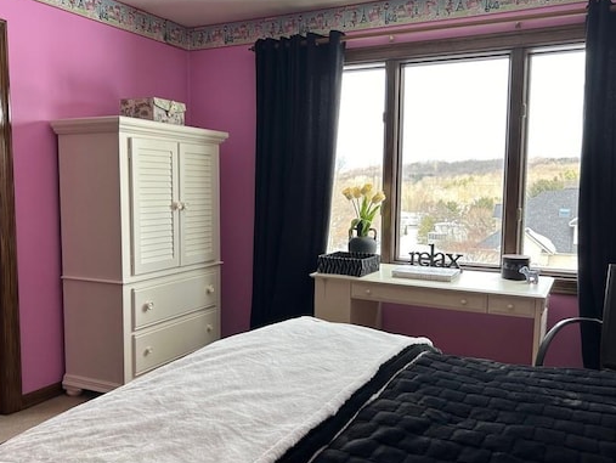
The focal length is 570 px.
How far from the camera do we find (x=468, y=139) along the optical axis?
3590mm

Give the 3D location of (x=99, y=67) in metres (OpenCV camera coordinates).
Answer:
(-1.32, -1.04, 3.57)

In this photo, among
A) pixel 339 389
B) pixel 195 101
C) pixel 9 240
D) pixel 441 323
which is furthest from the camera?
pixel 195 101

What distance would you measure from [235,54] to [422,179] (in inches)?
64.5

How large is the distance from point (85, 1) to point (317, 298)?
7.50 ft

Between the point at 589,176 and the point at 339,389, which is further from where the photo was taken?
the point at 589,176

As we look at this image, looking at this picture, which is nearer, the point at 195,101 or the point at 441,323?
the point at 441,323

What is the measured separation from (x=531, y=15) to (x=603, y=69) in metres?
0.48

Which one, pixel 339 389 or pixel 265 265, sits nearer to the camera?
pixel 339 389

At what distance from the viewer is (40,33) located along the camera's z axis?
10.4 feet

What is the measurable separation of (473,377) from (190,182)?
8.03ft

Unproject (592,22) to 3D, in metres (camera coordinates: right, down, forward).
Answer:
(1.49, -1.10, 3.03)

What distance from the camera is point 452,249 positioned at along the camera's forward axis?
368cm

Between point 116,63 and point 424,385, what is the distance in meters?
3.03

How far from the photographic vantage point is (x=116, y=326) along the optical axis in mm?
3204

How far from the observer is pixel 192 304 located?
147 inches

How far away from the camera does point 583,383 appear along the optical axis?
1668 mm

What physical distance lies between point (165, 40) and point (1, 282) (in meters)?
2.05

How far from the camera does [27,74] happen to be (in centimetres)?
313

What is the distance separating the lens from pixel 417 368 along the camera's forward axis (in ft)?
5.78

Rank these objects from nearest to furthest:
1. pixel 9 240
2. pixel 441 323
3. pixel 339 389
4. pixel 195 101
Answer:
pixel 339 389 → pixel 9 240 → pixel 441 323 → pixel 195 101

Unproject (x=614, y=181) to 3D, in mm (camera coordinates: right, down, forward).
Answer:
(1607, -262, 3038)

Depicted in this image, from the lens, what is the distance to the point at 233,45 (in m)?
4.12
